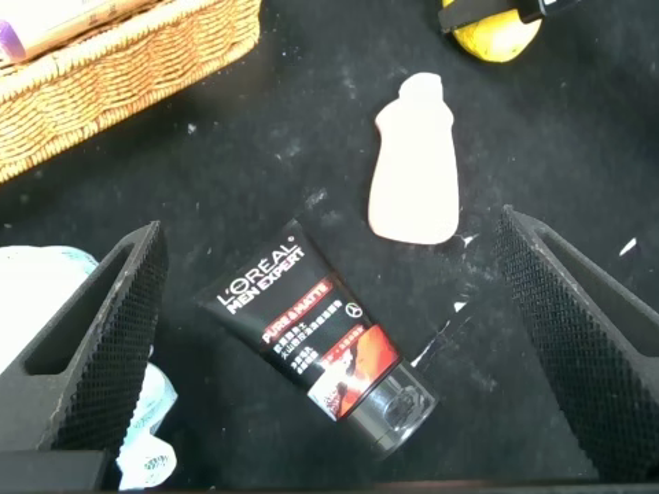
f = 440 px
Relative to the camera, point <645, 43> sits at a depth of 40.8 cm.
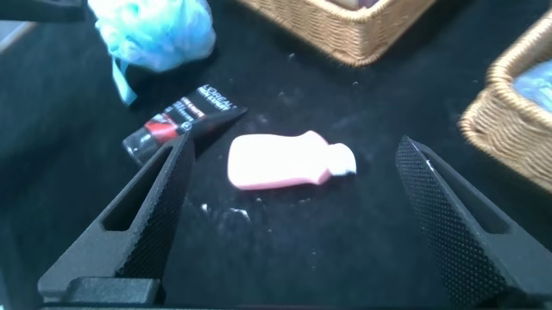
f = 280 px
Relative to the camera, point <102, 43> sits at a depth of 45.6 cm.
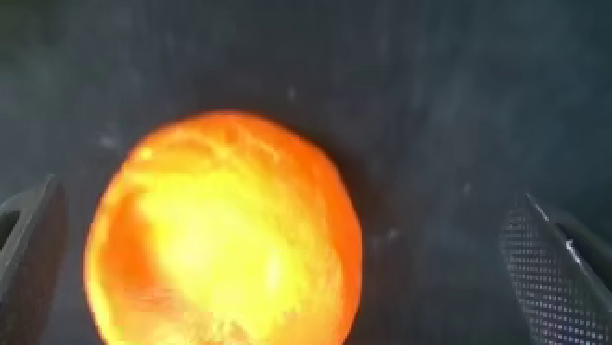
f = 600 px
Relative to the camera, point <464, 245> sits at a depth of 19.6 cm.
